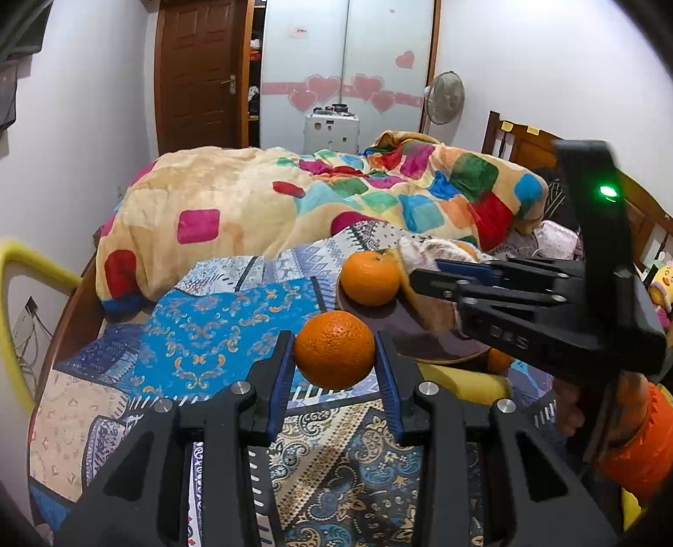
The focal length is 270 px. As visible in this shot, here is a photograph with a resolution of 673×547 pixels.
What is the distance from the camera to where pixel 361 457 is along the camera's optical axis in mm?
158

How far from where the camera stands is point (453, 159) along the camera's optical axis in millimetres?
736

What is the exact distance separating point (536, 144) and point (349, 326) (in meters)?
1.643

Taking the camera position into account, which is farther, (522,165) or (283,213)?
(522,165)

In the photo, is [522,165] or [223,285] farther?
[522,165]

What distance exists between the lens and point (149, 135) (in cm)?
182.6

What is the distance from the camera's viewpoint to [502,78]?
1102 millimetres

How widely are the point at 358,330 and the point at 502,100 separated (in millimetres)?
1894

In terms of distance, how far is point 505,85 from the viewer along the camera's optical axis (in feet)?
3.625

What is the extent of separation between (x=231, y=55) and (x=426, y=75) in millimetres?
1749

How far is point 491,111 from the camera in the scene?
1267 mm

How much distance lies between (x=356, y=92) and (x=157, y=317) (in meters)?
2.097

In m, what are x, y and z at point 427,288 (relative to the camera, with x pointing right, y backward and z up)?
(0.063, -0.176, -0.010)

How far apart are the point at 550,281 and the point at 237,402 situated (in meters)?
0.186

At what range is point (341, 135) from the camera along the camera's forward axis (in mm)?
1562

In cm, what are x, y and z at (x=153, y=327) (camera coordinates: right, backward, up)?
(-20.8, -24.4, -6.2)

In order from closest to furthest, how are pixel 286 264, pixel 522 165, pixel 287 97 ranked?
1. pixel 286 264
2. pixel 522 165
3. pixel 287 97

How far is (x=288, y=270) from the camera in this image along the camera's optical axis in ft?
1.433

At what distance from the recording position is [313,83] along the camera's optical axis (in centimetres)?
160.1

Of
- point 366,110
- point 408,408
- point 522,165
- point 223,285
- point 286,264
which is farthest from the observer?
point 366,110

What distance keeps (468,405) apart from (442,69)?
2.461m

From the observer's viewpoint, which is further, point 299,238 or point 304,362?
point 299,238

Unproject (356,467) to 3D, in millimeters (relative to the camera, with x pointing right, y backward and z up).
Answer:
(15, -152, -139)
